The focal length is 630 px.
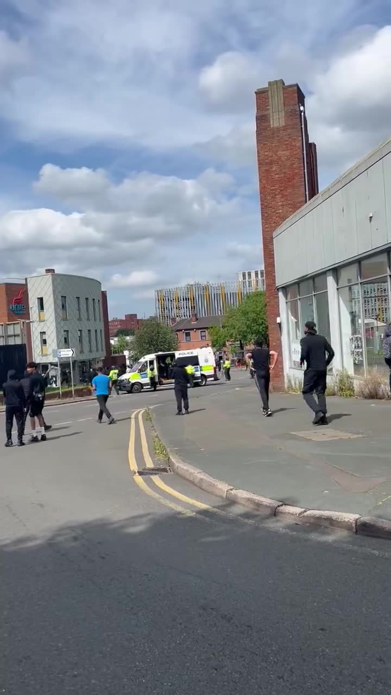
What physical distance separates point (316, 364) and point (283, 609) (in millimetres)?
7625

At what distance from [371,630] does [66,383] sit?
5365cm

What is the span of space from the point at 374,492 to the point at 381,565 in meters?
1.75

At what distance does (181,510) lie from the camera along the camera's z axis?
7.00 m

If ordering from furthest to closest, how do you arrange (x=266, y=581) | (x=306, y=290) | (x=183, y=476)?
(x=306, y=290) → (x=183, y=476) → (x=266, y=581)

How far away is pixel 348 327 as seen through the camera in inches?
691

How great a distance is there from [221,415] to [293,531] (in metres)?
10.1

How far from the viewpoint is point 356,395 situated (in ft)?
54.2

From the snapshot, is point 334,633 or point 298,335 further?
point 298,335

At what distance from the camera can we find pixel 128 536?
241 inches

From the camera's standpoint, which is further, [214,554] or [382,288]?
[382,288]

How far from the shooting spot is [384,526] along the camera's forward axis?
17.9 feet

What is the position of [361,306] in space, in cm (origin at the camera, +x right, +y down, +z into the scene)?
(430, -106, 1641)

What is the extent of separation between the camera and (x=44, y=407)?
3067 centimetres

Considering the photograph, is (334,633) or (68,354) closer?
(334,633)

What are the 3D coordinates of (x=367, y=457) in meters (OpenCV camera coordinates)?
(2.27, 1.46, 8.34)

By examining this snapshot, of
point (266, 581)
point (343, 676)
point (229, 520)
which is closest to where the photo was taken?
point (343, 676)

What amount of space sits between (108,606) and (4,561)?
1605mm

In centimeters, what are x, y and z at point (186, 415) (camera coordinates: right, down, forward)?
(-24, 182, 1686)

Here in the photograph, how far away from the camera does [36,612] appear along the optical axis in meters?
4.30

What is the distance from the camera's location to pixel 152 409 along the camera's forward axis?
20938mm

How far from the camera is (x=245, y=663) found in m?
3.45

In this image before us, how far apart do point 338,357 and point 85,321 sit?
47.7m
